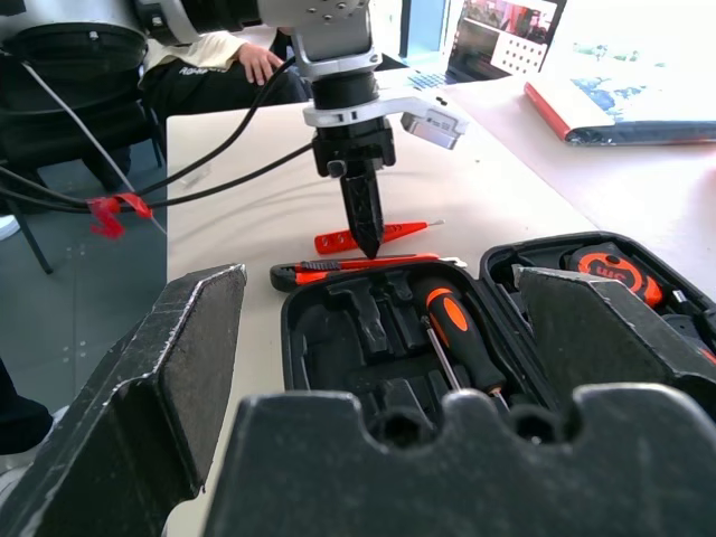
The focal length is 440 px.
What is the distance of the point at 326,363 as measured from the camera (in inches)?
10.74

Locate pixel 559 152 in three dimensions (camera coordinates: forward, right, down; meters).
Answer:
(0.466, 0.218, -0.120)

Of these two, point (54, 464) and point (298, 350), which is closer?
point (54, 464)

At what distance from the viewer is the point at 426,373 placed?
265 mm

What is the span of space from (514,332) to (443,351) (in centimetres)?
4.4

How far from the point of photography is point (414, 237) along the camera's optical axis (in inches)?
14.59

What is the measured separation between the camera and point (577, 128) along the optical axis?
46.0 cm

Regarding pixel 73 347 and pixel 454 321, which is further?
pixel 73 347

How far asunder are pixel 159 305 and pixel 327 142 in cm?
24.2

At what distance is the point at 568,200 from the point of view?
396 millimetres

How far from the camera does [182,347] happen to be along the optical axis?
2.53 inches

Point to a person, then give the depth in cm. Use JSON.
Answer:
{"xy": [241, 50], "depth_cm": 94.9}

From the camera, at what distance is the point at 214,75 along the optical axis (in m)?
1.004

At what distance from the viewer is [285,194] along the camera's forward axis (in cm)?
42.3

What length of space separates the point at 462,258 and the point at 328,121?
148 millimetres

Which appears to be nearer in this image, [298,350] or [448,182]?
[298,350]

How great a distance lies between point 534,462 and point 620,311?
0.034 metres

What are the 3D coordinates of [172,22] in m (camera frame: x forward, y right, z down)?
(0.248, -0.101, -0.137)
